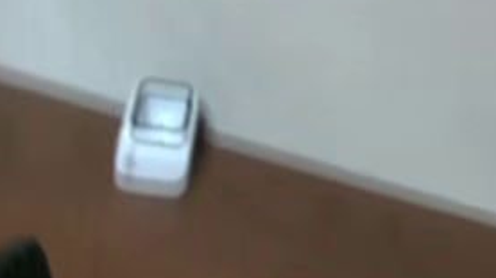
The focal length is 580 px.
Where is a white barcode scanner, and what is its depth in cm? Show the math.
Position in the image: (160, 119)
Opposite edges: (148, 194), (164, 79)
Apparent span = sqrt((164 - 148)^2 + (194 - 79)^2) = 116 px
True span: about 15.3 cm
Distance from the camera = focal length * true span / apparent span = 580 * 15.3 / 116 = 76.5 cm
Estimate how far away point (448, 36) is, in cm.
75.0
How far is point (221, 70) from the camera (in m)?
0.818
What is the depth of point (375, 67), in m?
0.782
